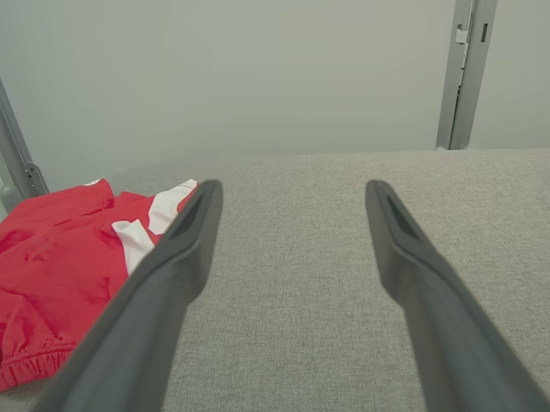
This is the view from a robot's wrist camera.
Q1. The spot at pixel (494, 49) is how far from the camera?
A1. Its depth is about 67.3 cm.

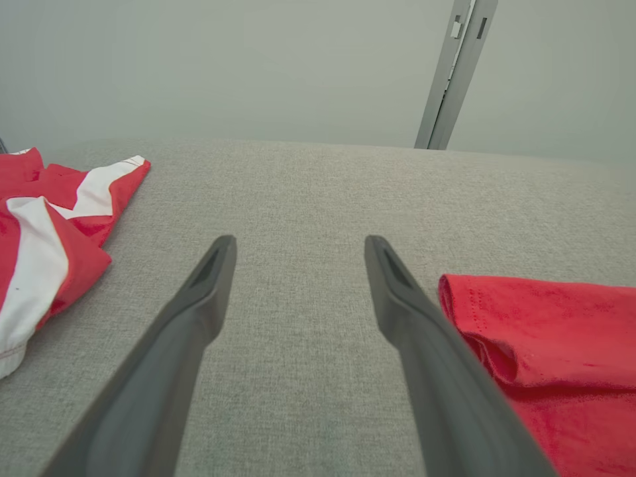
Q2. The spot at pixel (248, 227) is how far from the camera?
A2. Its depth is about 25.6 cm.

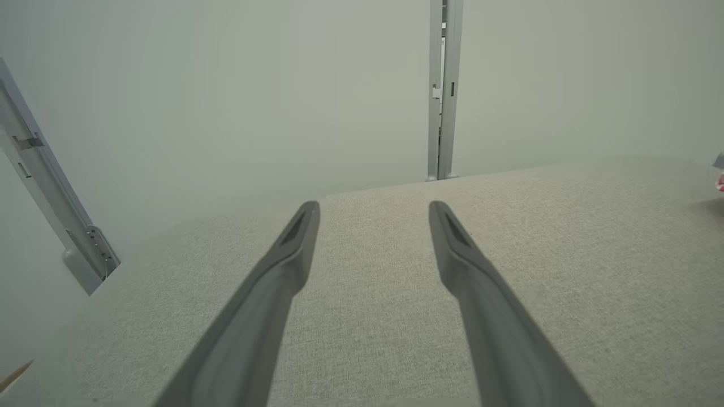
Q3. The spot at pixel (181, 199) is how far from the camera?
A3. Its depth is about 75.7 cm.

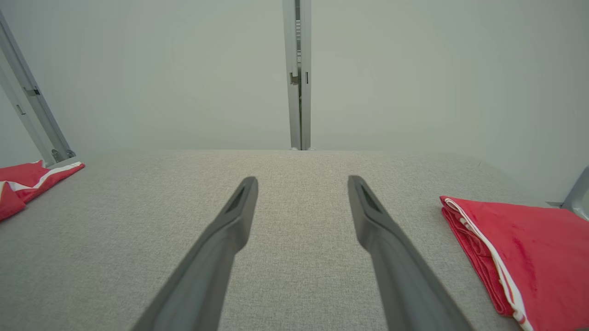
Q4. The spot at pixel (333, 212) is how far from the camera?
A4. Its depth is about 32.7 cm.

